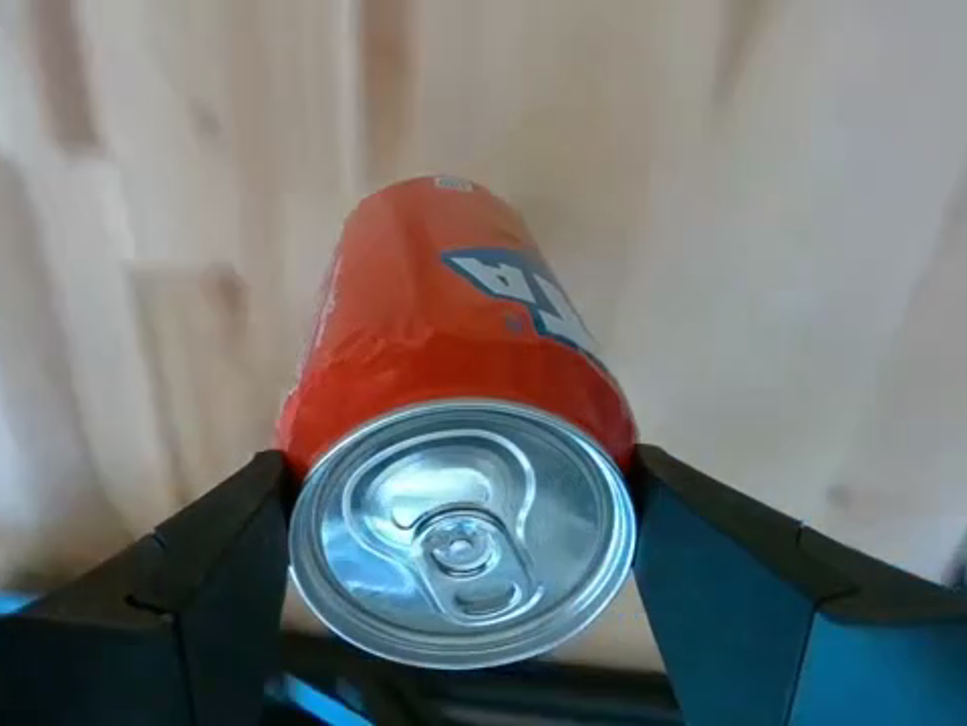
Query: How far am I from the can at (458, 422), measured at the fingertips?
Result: 1.9 centimetres
